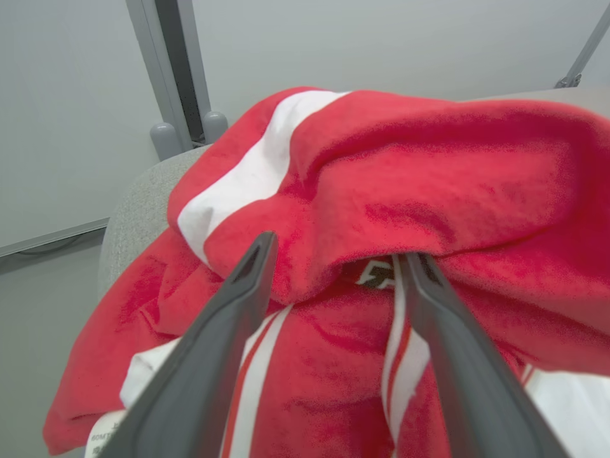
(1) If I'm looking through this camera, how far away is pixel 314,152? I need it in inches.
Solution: 4.5 in from the camera.
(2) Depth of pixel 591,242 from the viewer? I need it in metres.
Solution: The camera is 0.068 m from pixel 591,242.
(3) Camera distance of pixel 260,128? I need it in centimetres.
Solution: 16.0 cm.
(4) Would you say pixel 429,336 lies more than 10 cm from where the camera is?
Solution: no
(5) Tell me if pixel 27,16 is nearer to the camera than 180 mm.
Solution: no
